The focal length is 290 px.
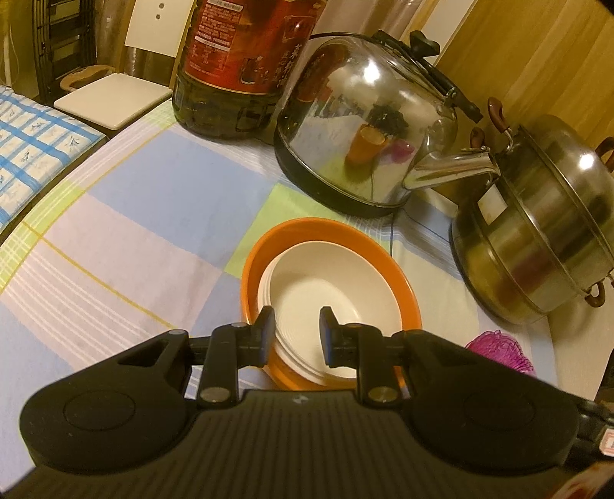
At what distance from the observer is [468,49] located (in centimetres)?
32.1

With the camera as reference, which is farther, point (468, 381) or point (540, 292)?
point (540, 292)

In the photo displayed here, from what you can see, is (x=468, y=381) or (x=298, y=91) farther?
(x=298, y=91)

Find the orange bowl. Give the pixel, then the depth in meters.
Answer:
(399, 280), 0.239 meters

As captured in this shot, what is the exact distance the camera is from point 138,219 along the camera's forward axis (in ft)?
0.830

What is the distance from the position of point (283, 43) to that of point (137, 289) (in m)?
0.302

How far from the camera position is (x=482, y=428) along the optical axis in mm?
41

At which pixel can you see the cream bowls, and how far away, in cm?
(326, 284), 25.1 cm

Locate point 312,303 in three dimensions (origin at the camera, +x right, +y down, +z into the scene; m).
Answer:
(0.011, 0.052, 0.239)

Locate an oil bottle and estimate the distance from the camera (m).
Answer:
(238, 65), 0.280 m

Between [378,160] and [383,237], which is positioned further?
[383,237]

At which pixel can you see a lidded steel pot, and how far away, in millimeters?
(545, 223), 259 millimeters

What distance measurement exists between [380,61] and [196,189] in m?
0.257

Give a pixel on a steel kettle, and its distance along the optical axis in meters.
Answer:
[368, 131], 0.300 meters

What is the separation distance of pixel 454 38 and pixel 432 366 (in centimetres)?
48.3

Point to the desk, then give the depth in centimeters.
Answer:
(115, 238), 23.1 centimeters

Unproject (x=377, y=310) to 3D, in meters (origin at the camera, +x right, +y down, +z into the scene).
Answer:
(0.067, 0.058, 0.235)

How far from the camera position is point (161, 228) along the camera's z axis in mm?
259

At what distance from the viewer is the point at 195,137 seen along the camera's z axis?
0.354 meters

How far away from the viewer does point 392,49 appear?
0.958 ft

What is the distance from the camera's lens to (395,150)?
1.009ft

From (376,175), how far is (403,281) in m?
0.149

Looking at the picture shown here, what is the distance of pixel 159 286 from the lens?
22.5cm
